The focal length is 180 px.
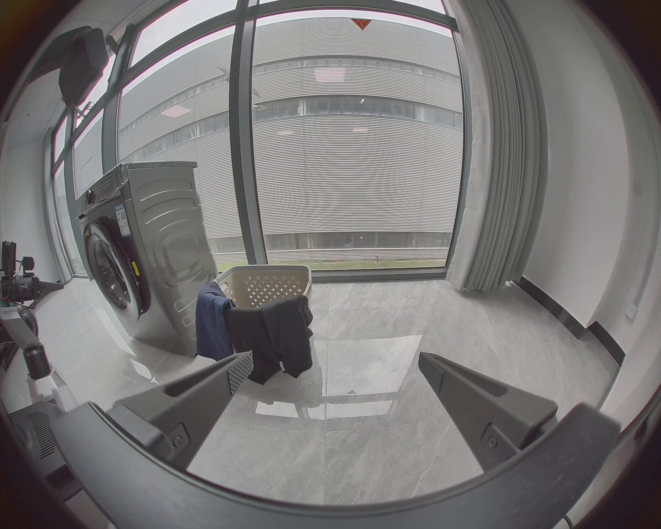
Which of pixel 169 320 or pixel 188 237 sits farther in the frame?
pixel 188 237

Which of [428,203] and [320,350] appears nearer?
[320,350]

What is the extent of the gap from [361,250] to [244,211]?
2.691 ft

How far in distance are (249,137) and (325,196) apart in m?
0.619

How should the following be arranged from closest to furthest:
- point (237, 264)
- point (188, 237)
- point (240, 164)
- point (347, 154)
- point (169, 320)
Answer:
point (169, 320) → point (188, 237) → point (240, 164) → point (347, 154) → point (237, 264)

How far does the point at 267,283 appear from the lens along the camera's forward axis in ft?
2.504

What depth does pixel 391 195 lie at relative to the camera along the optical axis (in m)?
1.109

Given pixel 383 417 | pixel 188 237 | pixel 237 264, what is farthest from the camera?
pixel 237 264

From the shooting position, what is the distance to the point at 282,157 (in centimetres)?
100.2

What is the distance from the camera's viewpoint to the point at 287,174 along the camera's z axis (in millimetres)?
1047

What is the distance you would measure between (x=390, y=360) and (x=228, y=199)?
1.331m

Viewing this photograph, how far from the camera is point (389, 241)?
1248mm

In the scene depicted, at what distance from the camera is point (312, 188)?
1.090 meters

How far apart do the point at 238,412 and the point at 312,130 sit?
142.6 centimetres

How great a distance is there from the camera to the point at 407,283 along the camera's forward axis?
1228 millimetres

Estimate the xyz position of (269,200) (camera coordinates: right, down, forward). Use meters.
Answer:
(-0.405, -0.421, 1.118)

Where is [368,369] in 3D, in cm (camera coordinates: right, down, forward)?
(15.3, 42.0, 64.9)

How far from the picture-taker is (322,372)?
2.117 feet

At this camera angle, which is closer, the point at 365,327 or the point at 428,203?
the point at 365,327

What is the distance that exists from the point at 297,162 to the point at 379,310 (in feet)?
3.347

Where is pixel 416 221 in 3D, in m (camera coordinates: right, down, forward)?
(0.605, -0.303, 1.182)

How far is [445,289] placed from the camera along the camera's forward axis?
1125mm

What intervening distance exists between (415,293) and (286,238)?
95.1 centimetres
